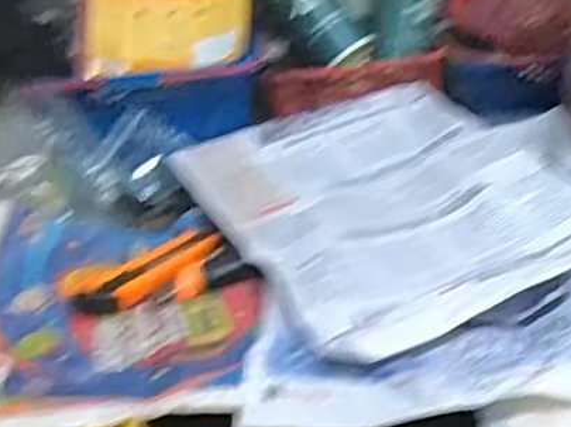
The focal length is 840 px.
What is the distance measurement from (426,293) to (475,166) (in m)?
0.172

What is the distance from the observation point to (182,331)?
578mm

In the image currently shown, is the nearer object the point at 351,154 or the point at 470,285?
the point at 470,285

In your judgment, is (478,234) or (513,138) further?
(513,138)

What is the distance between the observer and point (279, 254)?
1.955 ft

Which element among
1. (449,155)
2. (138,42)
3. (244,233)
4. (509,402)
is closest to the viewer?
(509,402)

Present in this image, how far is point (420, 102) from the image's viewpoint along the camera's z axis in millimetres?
772

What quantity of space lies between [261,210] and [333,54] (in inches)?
11.44

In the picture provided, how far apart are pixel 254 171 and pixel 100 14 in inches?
11.04

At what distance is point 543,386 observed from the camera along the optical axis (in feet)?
1.485

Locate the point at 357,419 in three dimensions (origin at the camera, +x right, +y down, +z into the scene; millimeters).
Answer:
(40, 115, 472)

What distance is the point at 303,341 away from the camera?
0.520 m

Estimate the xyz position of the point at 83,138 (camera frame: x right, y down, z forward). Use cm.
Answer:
(-19.1, -7.1, 81.0)

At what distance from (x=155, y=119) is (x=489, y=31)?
35.7 cm

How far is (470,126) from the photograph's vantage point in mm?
734

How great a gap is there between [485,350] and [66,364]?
26.4 centimetres

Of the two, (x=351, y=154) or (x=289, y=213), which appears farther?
(x=351, y=154)

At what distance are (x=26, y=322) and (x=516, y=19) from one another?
0.562 m

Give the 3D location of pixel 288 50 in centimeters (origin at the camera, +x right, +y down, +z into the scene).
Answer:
(0.3, -17.3, 88.2)

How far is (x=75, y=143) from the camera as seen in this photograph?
80.9cm

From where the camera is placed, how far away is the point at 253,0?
34.37 inches

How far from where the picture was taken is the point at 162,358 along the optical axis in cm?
55.7

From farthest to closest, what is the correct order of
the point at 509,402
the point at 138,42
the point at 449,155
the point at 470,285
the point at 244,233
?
the point at 138,42 → the point at 449,155 → the point at 244,233 → the point at 470,285 → the point at 509,402
